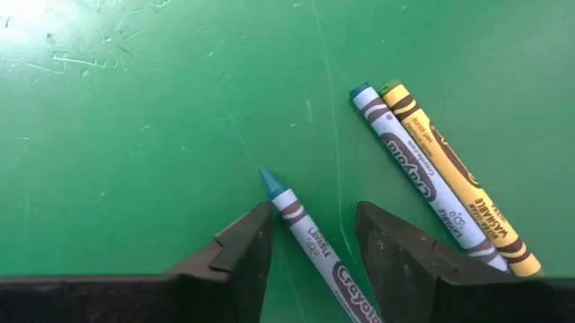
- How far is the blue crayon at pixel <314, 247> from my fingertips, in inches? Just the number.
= 0.5
